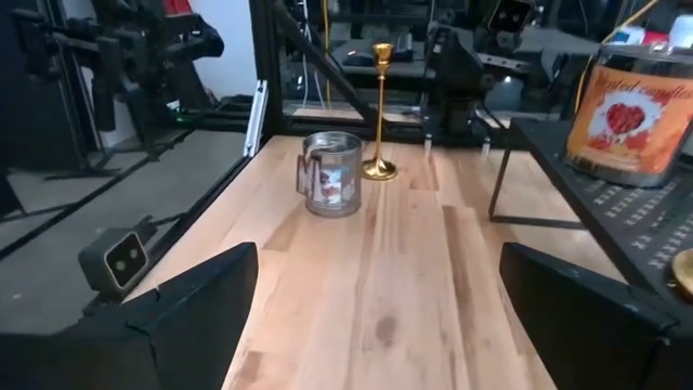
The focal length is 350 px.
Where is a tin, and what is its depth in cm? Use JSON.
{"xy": [332, 174], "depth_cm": 42.9}
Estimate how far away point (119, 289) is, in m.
0.32
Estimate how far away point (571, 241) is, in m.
0.42
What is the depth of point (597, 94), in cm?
25.7
